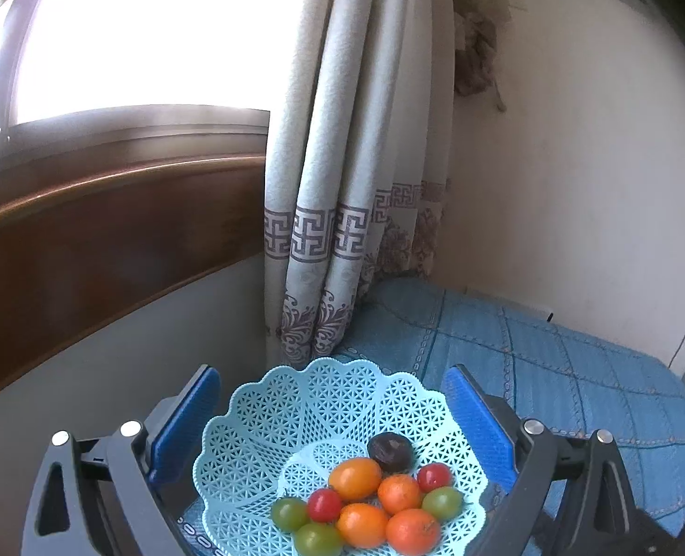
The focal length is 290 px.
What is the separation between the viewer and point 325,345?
1.005 ft

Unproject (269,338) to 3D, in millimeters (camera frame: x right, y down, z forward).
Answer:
(-88, 73, 334)

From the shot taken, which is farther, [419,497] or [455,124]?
[455,124]

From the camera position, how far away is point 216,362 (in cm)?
29.7

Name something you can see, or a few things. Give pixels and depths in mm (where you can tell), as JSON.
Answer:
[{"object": "patterned curtain", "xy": [333, 193], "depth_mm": 242}, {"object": "pale blue lattice basket", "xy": [258, 431], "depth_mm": 212}, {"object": "wooden window sill", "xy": [99, 207]}]

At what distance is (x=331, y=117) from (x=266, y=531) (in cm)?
32.2

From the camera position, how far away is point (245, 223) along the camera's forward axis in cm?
29.4

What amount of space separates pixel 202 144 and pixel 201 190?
125 millimetres

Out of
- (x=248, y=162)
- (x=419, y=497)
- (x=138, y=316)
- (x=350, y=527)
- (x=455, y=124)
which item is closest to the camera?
(x=350, y=527)

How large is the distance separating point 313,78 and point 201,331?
0.269 metres

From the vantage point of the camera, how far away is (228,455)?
17.6 cm

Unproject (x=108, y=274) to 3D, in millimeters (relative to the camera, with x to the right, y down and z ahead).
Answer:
(-178, -5, 168)

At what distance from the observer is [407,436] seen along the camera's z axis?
0.231 m

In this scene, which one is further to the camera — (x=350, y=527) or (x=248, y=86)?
(x=248, y=86)

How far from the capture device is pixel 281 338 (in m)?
0.321

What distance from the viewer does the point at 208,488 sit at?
138 mm

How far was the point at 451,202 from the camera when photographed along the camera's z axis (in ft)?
3.432

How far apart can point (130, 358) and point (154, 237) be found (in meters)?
0.109
